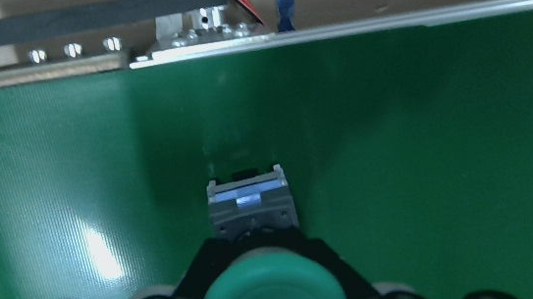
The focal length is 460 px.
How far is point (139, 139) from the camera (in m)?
0.173
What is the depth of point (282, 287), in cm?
12.0
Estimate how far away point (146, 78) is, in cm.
16.8
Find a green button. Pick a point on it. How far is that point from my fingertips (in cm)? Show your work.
Where the fingertips would meet: pixel (261, 261), depth ≈ 16.0 cm
Green button: pixel (275, 292), depth ≈ 11.9 cm
Forward = object depth - fingertip depth = 11.9 - 16.0 = -4.1 cm
Right of the fingertips ≈ 0.0 cm
Down from the fingertips ≈ -0.7 cm
Total distance = sqrt(forward^2 + right^2 + down^2) = sqrt((-4.1)^2 + 0.0^2 + (-0.7)^2) = 4.2 cm
